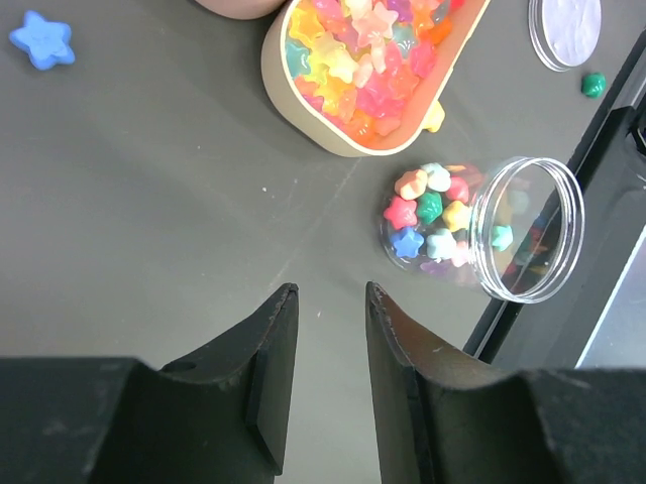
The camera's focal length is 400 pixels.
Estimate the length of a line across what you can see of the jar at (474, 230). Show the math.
Physical span ≈ 12.8 cm
Endpoints: (381, 230), (583, 230)
Span in pixels = 583 − 381 = 202 px
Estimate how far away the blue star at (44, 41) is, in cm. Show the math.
Physical span ≈ 2.2 cm
Endpoints: (29, 57), (63, 23)
Span in pixels = √((63 − 29)² + (57 − 23)²) = 48 px
Depth = focal length × physical span / span in pixels = 400 × 2.2 / 48 = 18.3 cm
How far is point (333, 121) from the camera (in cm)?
24.5
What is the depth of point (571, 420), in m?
0.031
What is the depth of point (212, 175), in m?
0.229
